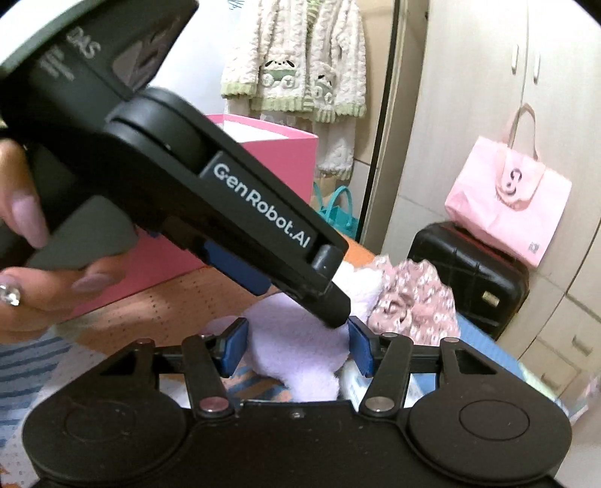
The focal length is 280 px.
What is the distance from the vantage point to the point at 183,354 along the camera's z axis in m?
0.085

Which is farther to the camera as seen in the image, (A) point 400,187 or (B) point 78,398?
(A) point 400,187

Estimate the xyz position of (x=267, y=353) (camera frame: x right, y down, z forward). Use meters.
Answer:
(-0.014, 0.046, 0.135)

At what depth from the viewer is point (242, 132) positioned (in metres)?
0.350

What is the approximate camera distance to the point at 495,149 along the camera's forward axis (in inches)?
22.92

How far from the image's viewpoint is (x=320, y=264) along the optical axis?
3.24 inches

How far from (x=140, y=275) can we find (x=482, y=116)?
914 mm

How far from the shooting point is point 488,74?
1.779ft

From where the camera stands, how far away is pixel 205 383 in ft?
0.216

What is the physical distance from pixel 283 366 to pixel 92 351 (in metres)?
0.147

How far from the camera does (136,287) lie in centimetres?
20.6

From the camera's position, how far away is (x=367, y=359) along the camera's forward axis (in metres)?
0.105

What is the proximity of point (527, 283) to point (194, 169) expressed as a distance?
824mm

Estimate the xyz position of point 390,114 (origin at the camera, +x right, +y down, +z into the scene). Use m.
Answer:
(0.382, -0.589, 0.972)

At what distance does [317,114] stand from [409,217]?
20.38 inches

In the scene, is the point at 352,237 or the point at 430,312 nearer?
the point at 430,312

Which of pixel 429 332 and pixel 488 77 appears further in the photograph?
pixel 488 77
